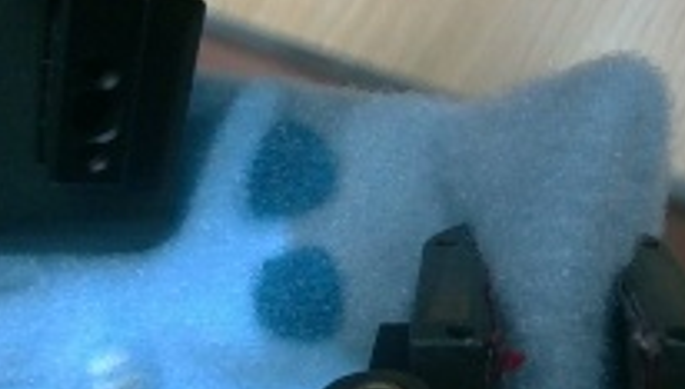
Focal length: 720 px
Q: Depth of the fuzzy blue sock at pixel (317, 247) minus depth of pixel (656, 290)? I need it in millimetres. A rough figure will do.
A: The fuzzy blue sock at pixel (317, 247) is 27 millimetres farther back.
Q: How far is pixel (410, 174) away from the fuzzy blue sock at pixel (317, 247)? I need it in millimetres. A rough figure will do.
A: Close to 17 millimetres.
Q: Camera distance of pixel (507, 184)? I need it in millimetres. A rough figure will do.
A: Approximately 94 millimetres.
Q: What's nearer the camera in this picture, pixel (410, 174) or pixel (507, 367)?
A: I'd say pixel (507, 367).
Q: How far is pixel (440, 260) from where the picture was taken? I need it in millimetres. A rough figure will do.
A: 88 millimetres.
